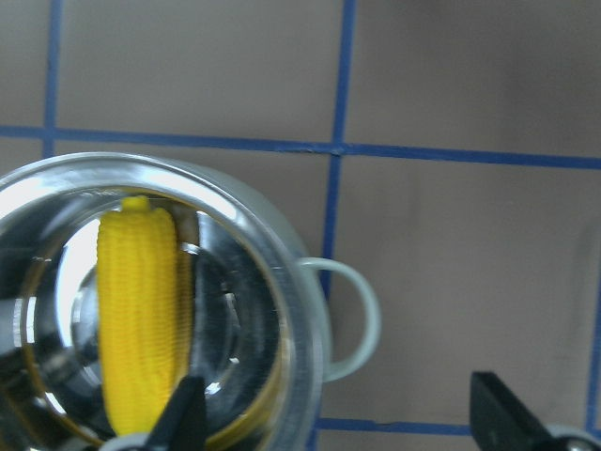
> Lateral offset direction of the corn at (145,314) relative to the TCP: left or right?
left
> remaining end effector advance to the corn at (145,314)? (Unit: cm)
12.4 centimeters
